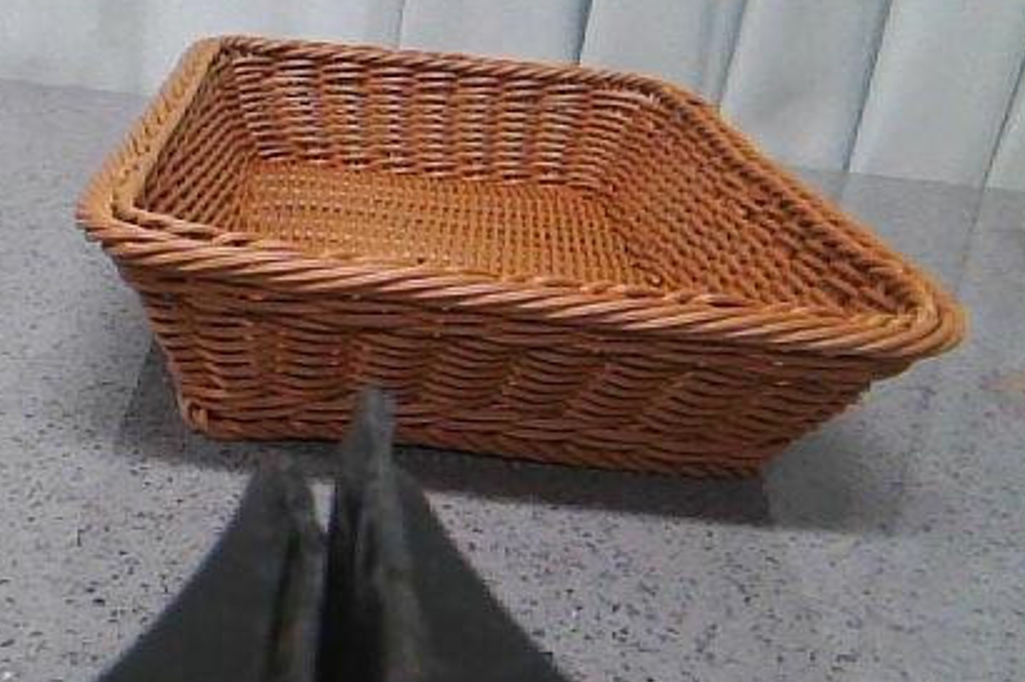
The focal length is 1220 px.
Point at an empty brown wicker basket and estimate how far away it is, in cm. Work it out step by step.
Position in the image: (518, 296)
Edge pixels: (77, 224), (952, 294)
Size in pixels = √((952 − 77)² + (294 − 224)²) = 878 px
True size ≈ 24.0 cm
Depth = focal length × true size / size in pixels = 1220 × 24.0 / 878 = 33.3 cm
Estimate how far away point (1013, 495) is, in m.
0.38
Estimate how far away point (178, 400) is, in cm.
36.9
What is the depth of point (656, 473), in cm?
36.6
